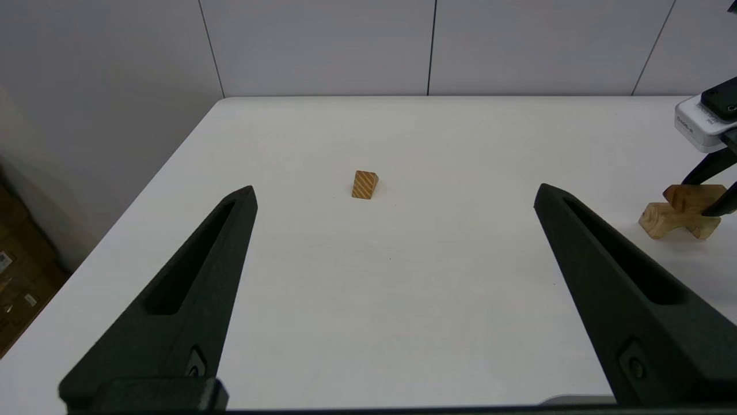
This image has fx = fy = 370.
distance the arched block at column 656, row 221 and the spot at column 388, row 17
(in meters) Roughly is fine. about 0.50 meters
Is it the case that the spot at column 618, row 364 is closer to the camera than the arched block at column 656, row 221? yes
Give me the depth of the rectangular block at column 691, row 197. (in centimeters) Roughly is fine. about 37 centimeters
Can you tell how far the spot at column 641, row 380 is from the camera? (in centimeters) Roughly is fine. about 8 centimeters
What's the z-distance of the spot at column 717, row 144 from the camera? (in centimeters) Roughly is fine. about 31 centimeters
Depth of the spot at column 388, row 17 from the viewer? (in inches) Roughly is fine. about 25 inches
